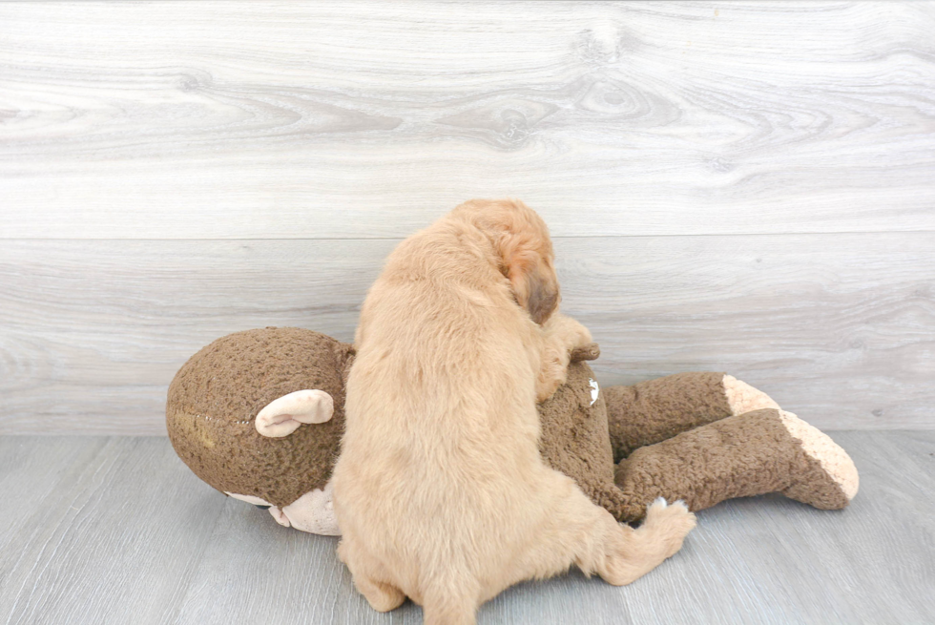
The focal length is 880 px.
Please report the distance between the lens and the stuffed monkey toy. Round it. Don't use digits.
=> seventy centimetres
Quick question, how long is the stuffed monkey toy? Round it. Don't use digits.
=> fifty-four centimetres
